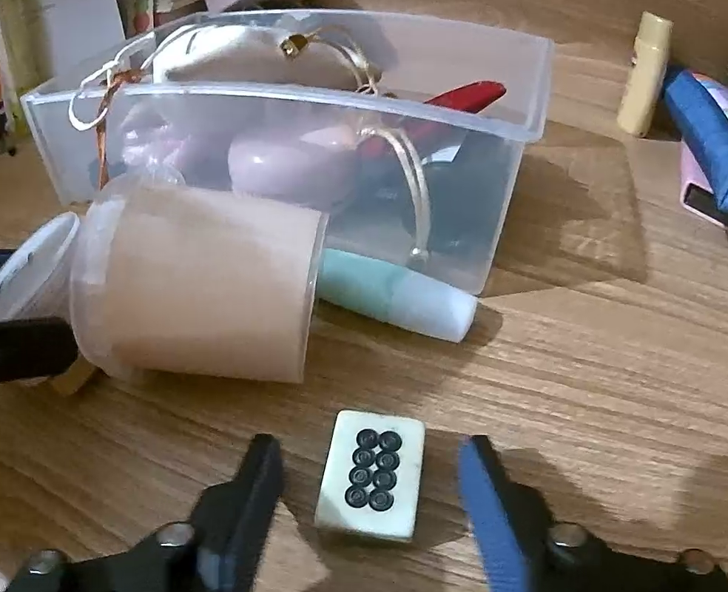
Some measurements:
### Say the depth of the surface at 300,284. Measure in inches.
4.4

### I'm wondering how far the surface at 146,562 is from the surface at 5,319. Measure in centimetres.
10.4

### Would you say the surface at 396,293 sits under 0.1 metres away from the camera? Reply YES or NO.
NO

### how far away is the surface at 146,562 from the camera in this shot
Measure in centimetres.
6.1

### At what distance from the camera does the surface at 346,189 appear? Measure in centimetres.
16.3

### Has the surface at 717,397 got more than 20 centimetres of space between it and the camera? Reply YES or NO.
NO

